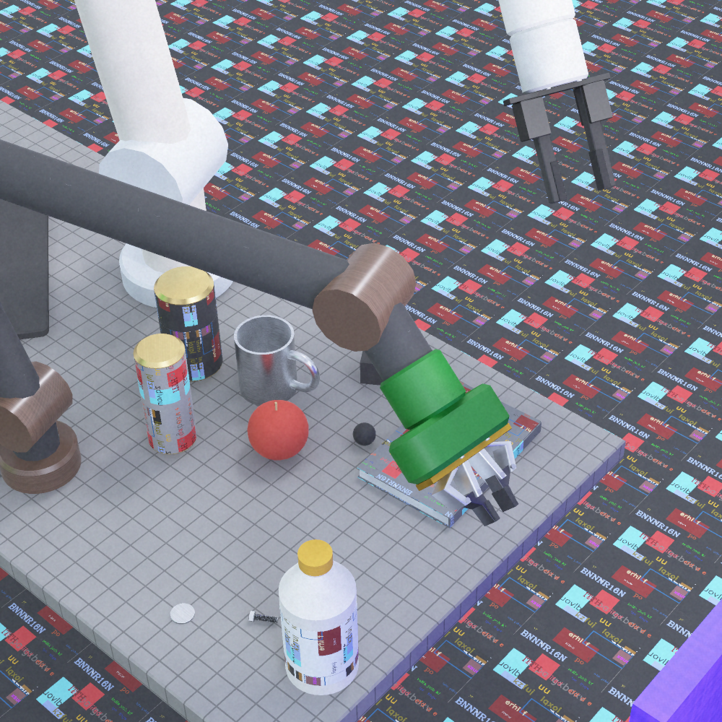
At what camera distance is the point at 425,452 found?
1129 mm

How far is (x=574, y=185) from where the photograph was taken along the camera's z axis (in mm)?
2922

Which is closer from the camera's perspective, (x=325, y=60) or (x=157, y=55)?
(x=157, y=55)

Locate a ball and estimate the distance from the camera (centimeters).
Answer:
(364,434), 147.2 centimeters

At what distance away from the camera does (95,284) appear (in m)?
1.705

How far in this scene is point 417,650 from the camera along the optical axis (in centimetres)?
130.1

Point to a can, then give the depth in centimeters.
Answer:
(165, 393), 141.9 centimeters

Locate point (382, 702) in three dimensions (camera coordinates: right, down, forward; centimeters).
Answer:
(3.1, 49.2, 197.7)

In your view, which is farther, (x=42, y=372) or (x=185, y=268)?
(x=185, y=268)

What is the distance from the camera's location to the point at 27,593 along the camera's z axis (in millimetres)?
2135

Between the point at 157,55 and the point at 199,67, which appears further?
the point at 199,67

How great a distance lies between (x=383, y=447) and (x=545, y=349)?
1.121 meters

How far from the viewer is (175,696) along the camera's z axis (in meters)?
1.258

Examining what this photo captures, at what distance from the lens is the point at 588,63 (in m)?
3.299

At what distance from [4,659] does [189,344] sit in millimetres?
773

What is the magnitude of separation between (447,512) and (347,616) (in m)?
0.232

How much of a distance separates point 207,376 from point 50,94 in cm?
187.4

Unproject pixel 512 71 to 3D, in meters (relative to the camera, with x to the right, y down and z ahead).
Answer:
(0.361, -0.690, 3.276)

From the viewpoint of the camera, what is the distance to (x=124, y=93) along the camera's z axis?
150.3 centimetres
